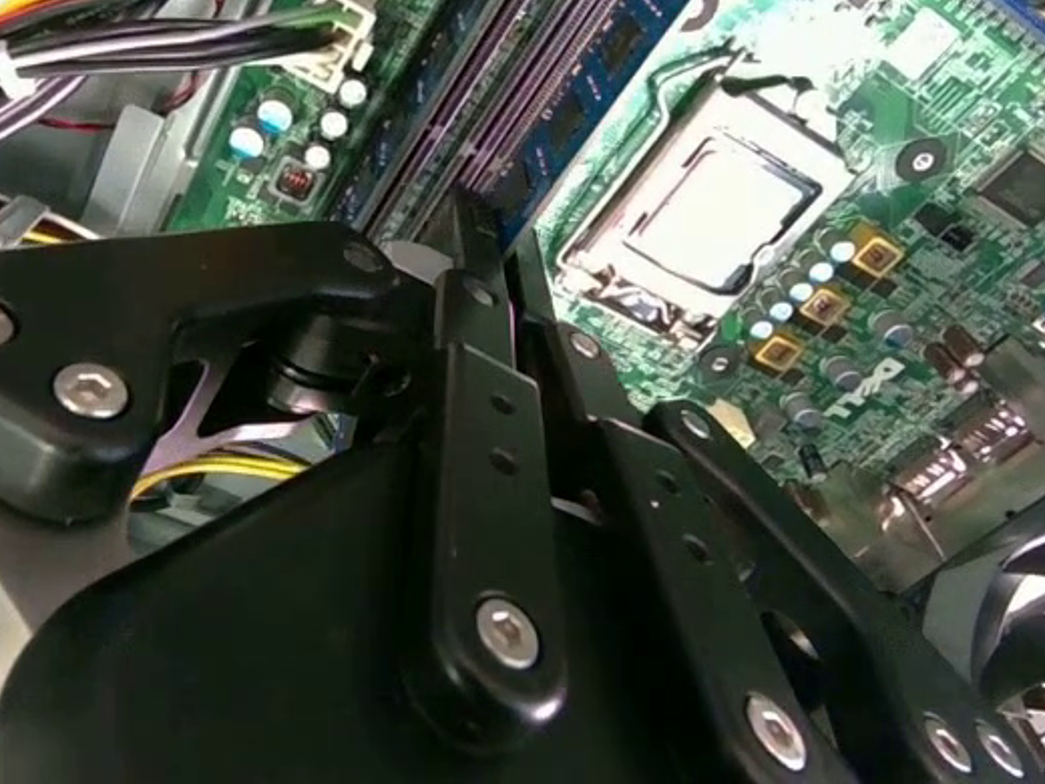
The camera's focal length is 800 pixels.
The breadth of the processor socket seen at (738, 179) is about 65 millimetres.
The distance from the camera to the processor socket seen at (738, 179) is 193 millimetres.
